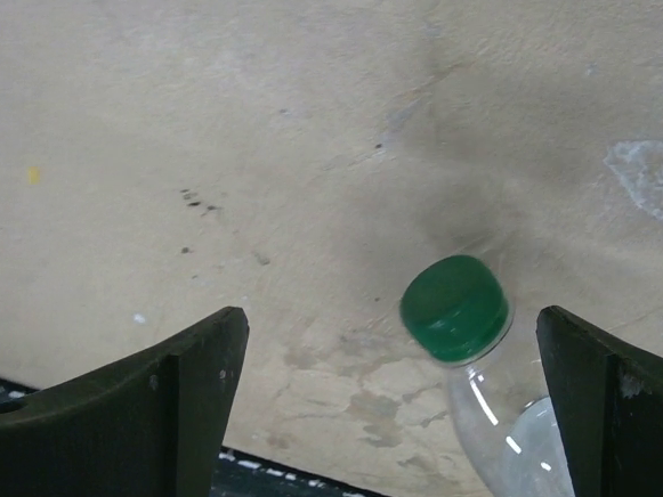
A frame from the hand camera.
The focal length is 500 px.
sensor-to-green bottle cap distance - 14 cm
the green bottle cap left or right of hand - right
